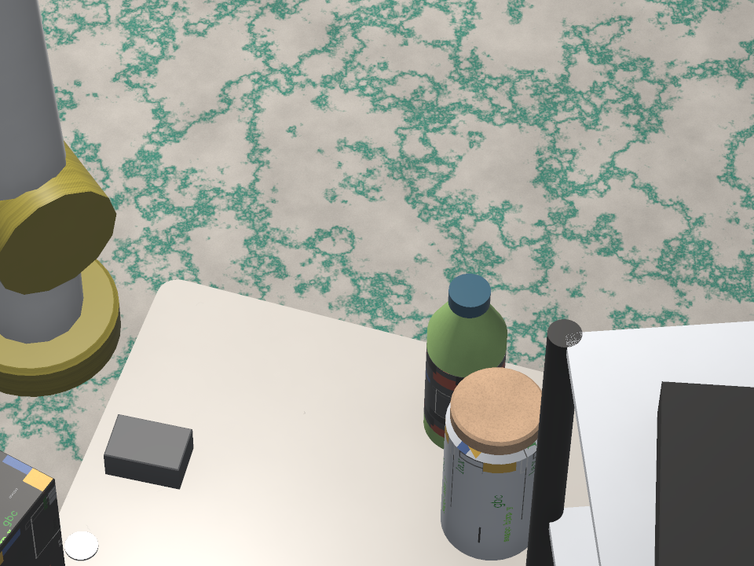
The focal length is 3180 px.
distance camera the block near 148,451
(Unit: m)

The block near 148,451 is at a depth of 2.33 m.

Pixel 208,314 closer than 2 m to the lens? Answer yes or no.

no

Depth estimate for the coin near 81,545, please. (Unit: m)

The picture puts the coin near 81,545 at a depth of 2.31 m.

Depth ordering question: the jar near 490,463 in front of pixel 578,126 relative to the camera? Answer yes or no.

yes

